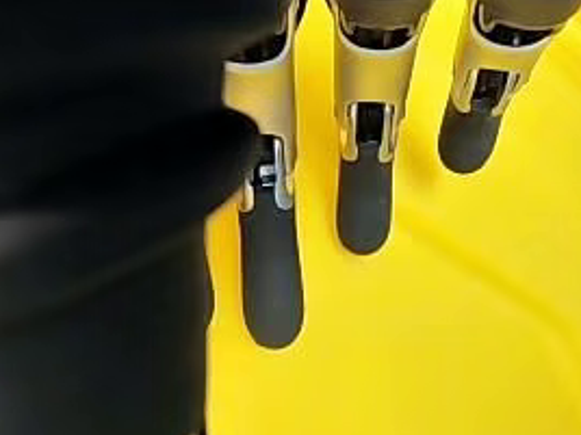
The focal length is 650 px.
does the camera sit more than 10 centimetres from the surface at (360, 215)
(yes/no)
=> Yes
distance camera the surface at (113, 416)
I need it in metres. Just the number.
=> 0.054
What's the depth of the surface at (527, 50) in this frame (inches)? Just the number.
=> 4.8
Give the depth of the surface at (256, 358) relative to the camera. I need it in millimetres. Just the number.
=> 153
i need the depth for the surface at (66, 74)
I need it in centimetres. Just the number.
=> 4.4
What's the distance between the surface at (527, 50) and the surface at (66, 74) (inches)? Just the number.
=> 3.9
